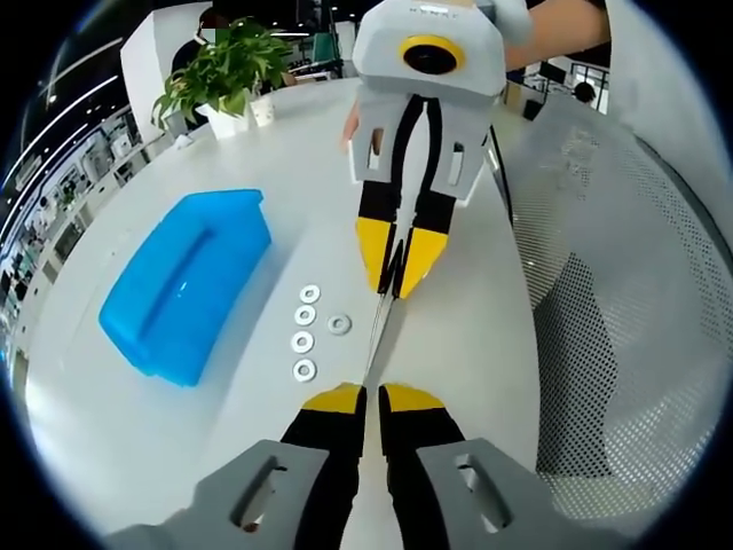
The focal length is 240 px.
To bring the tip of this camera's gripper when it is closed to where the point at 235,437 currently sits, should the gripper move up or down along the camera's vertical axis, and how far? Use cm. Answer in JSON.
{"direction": "down", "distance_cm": 4.3}

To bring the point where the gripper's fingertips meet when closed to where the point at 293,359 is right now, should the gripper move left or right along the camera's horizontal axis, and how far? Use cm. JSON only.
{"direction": "left", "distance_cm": 5.3}

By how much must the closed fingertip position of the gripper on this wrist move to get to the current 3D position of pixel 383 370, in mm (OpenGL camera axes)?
(5, 1, -23)

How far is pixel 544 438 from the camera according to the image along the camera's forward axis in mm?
107

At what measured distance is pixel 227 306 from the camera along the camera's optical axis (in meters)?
0.165

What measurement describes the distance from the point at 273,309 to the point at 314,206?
125 millimetres

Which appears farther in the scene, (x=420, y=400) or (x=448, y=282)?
(x=448, y=282)

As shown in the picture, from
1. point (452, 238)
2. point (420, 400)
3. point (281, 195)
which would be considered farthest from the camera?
point (281, 195)

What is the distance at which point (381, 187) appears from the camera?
13.1 centimetres

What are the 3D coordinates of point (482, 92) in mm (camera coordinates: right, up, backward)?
(56, 91, -84)

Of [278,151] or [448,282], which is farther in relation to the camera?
[278,151]

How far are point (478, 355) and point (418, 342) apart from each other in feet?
0.135

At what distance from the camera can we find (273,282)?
0.607 feet

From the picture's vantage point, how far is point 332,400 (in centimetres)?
9.0

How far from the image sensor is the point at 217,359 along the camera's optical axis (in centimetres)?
14.4

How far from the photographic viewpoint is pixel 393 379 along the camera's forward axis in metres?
0.134

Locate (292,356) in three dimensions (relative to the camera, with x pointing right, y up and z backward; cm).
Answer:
(-5.0, -5.3, -14.6)

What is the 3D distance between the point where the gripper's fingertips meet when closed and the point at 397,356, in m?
0.033

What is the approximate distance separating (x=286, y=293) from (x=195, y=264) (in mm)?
123

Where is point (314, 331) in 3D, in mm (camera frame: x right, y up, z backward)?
(-37, -37, -157)

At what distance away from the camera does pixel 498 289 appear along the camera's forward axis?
169 millimetres

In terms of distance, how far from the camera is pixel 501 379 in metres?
0.127

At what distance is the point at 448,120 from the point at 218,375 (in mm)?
221

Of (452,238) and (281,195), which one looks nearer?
(452,238)

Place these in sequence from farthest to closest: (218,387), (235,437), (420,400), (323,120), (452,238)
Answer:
(323,120) > (452,238) > (218,387) > (235,437) > (420,400)

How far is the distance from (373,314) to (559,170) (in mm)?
252

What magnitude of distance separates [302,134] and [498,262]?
16.97 inches
